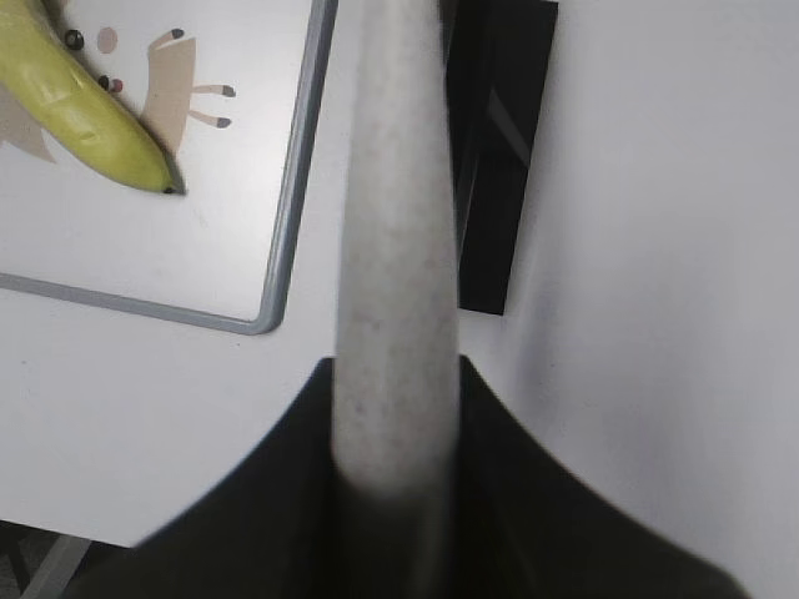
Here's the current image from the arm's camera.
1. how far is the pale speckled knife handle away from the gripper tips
The distance separating the pale speckled knife handle from the fingertips is 4.3 cm.
